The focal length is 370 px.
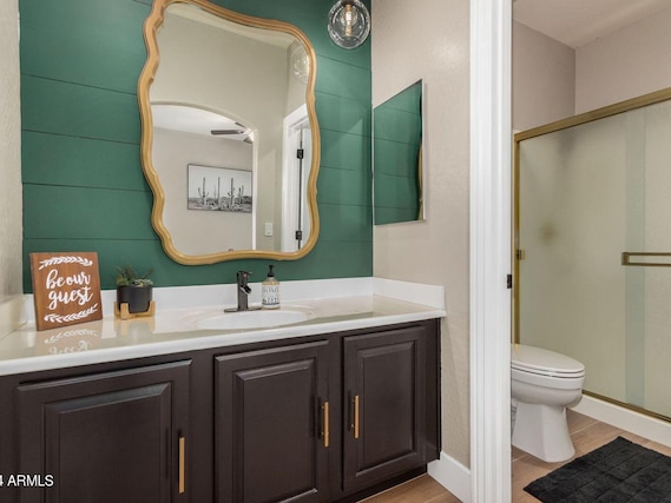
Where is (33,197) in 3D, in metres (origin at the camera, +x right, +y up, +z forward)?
(-1.14, 0.20, 1.44)

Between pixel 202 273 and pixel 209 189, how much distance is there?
39 centimetres

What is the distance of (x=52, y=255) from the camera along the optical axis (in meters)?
1.32

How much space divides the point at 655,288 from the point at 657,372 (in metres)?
0.48

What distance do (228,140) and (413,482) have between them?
1.77 m

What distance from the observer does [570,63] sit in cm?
279

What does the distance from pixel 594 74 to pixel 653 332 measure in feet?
6.23

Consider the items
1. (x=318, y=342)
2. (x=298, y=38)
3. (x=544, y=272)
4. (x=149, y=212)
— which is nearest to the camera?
(x=318, y=342)

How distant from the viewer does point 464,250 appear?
1.51 m

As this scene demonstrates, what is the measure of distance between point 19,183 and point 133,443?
1.04 meters

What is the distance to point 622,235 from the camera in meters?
2.24

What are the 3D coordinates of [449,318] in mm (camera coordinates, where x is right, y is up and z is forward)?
(497, -291, 1592)

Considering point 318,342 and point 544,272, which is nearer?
point 318,342

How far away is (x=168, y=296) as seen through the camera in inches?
64.6

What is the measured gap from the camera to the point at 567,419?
2.26 metres

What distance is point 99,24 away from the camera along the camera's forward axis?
1.53 m

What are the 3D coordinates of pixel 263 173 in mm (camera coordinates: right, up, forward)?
(-349, 380, 1824)

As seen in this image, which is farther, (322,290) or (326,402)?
(322,290)

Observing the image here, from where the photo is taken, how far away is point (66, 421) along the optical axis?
3.28 feet

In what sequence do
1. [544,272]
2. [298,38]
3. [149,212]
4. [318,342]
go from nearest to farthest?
[318,342]
[149,212]
[298,38]
[544,272]

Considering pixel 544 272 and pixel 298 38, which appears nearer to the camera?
pixel 298 38

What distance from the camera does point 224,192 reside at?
5.70ft

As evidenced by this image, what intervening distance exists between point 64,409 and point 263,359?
0.54 m
